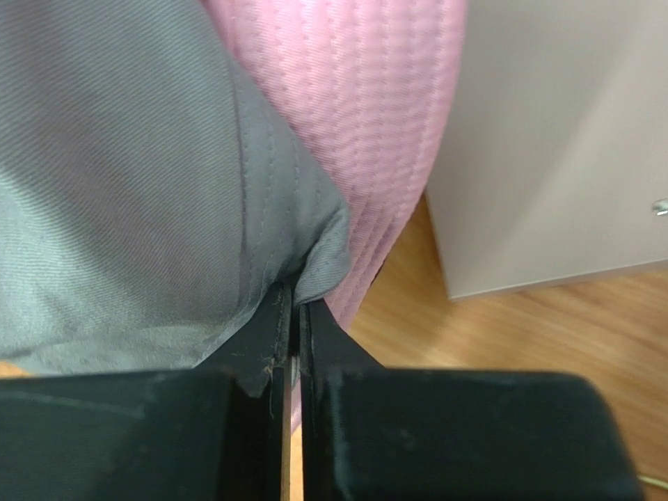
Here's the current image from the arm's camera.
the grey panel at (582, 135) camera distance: 25 cm
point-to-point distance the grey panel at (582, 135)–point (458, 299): 11 cm
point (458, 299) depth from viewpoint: 28 cm
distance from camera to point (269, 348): 9 cm
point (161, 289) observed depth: 12 cm
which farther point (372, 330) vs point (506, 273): Point (372, 330)
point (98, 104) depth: 10 cm
